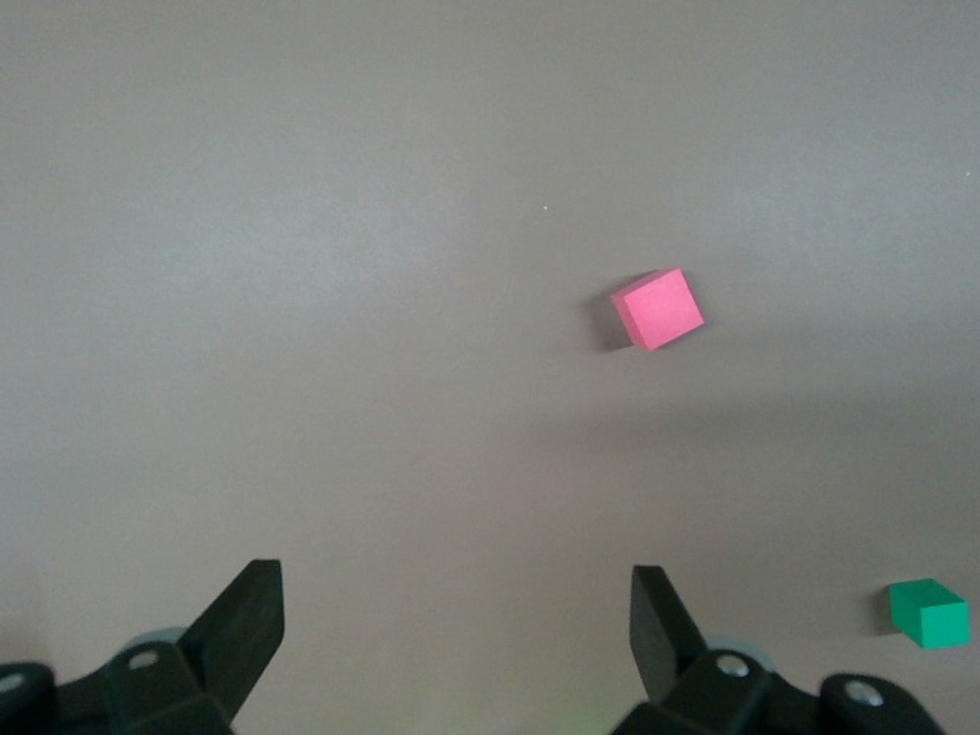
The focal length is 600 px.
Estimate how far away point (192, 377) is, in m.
0.64
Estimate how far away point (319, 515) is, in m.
0.66
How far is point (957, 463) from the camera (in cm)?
65.1
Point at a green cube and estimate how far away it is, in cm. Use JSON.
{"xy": [928, 613], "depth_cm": 62.7}
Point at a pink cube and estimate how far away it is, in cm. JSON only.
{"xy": [659, 308], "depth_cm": 56.5}
